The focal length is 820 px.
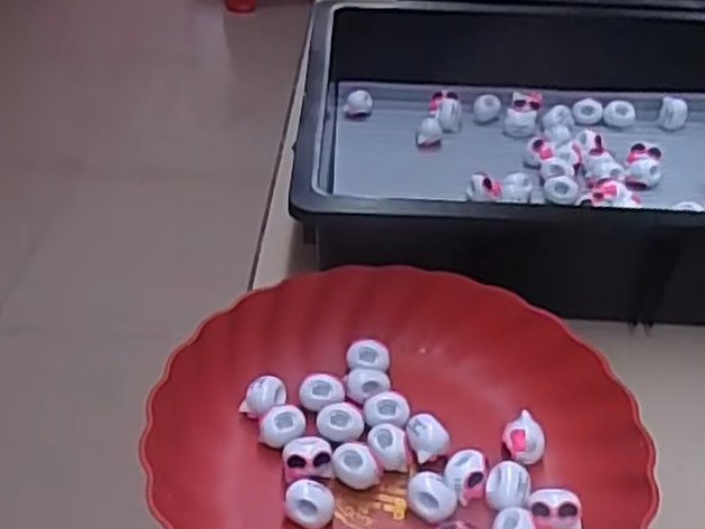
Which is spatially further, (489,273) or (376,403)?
(489,273)

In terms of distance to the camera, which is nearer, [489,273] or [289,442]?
[289,442]

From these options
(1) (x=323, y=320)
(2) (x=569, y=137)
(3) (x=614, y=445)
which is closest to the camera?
(3) (x=614, y=445)

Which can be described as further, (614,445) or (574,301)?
(574,301)

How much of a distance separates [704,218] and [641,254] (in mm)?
38

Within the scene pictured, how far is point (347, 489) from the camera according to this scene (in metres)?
0.429

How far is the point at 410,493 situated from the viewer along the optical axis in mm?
412

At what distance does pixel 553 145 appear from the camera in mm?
675

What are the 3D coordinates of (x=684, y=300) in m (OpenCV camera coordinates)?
(0.206, 0.023, 0.522)

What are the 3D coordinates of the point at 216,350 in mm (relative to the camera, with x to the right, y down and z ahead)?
(-77, 49, 461)

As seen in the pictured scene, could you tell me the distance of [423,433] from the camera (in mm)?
438

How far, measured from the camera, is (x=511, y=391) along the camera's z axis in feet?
1.542

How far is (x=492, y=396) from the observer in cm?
47.5

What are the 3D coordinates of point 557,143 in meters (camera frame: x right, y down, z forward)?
(0.164, -0.095, 0.679)

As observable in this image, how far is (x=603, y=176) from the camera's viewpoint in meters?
0.642

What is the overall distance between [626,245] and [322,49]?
276 millimetres

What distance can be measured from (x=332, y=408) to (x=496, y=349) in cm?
10.6

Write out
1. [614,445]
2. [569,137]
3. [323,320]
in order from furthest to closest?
[569,137]
[323,320]
[614,445]

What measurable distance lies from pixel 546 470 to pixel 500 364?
6.9 cm

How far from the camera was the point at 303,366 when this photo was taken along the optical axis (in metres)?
0.478

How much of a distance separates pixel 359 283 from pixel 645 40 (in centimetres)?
38.1

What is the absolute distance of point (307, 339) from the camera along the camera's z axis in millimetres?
483

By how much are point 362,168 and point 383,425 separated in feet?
0.958
